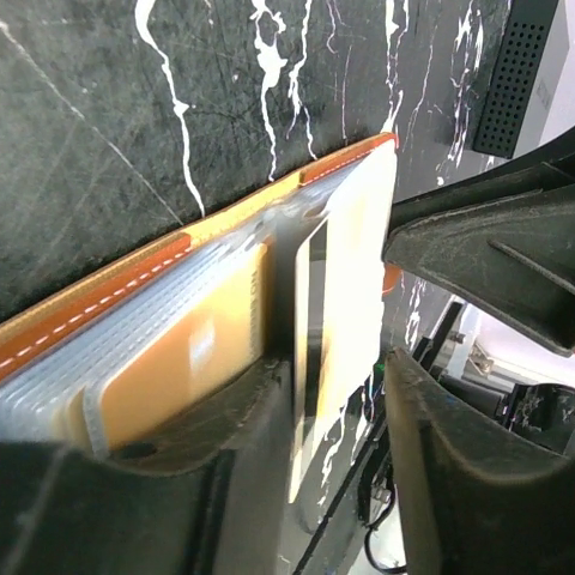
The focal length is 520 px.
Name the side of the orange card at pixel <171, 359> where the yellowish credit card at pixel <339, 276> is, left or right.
Right.

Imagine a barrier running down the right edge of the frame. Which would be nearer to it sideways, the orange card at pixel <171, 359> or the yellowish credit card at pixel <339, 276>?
The yellowish credit card.

